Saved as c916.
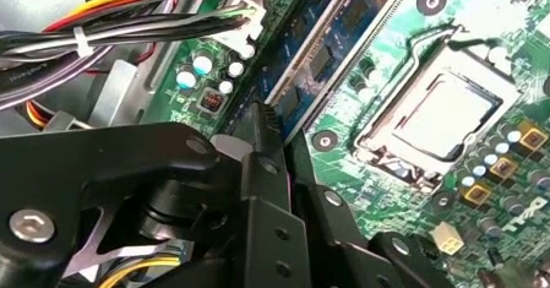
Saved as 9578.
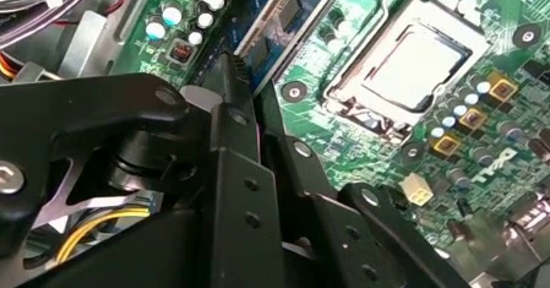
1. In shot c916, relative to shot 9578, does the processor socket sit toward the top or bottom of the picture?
bottom
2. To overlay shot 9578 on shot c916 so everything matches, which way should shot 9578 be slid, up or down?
down
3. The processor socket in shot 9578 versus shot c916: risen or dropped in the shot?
risen
